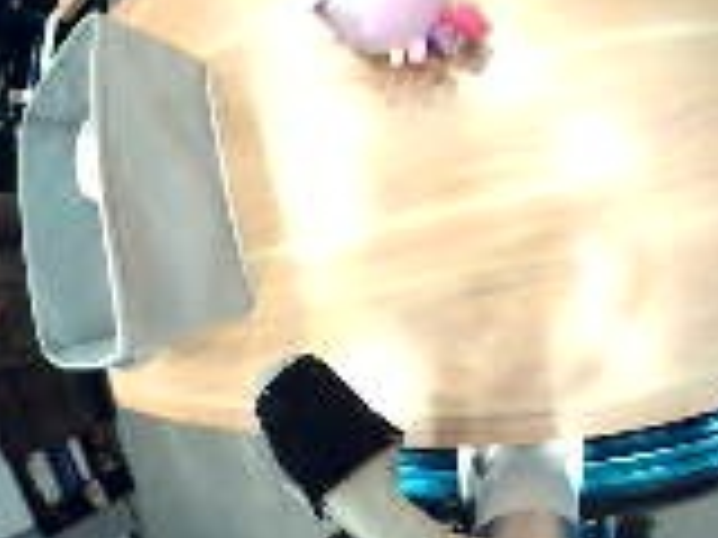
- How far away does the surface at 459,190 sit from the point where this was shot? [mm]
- Maybe 274 mm.
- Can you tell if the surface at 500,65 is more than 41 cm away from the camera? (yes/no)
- no
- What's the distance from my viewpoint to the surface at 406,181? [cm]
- The camera is 28.9 cm from the surface at 406,181.
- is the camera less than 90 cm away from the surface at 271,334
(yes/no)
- yes
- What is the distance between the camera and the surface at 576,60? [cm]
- Its depth is about 22.5 cm.
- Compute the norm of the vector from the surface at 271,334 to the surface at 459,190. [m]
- Straight line: 0.238 m.
